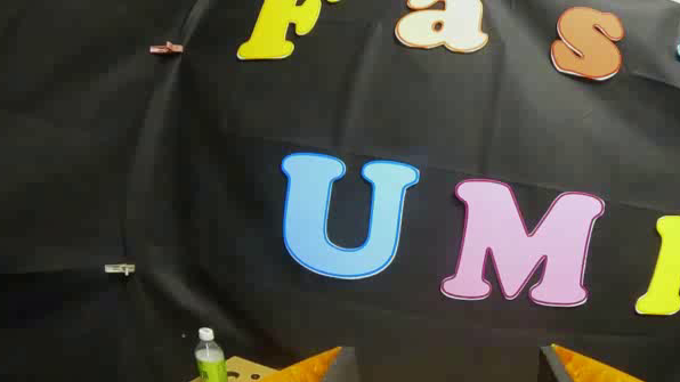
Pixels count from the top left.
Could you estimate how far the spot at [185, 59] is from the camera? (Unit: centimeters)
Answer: 110.2 cm
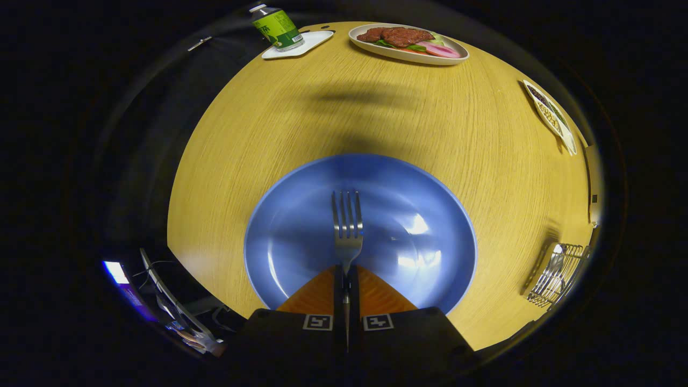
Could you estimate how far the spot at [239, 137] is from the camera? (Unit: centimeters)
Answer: 19.6 cm
